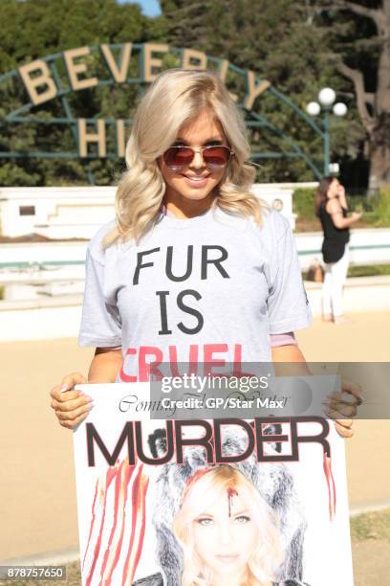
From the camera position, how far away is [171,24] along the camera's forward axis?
44.8 meters

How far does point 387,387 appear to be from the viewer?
7.52m

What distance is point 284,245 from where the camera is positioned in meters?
2.42

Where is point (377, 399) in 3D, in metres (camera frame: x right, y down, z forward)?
(1.39, 0.81, 7.02)

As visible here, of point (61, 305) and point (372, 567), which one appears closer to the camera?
point (372, 567)

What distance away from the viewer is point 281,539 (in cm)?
224

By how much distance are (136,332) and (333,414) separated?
553 millimetres

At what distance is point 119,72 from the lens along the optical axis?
25.2 meters

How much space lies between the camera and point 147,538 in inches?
89.1

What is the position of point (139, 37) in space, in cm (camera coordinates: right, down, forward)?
(-272, -1240, 4469)

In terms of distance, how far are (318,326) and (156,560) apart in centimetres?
874

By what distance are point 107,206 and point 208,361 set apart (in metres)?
22.2

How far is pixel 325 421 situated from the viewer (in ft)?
7.42

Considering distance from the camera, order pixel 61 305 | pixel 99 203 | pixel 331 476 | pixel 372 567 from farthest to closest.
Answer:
1. pixel 99 203
2. pixel 61 305
3. pixel 372 567
4. pixel 331 476

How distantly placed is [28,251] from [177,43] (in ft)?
101

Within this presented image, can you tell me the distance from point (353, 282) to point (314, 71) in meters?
28.8

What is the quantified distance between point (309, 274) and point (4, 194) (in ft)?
41.6

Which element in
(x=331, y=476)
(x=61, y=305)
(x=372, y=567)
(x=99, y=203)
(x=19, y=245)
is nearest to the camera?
(x=331, y=476)

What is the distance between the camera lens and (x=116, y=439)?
2.29 m

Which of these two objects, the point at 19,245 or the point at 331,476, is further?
the point at 19,245

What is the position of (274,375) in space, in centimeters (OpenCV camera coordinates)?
(21, 22, 243)

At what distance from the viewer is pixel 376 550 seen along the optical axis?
4.01 m

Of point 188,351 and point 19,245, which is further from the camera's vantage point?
point 19,245
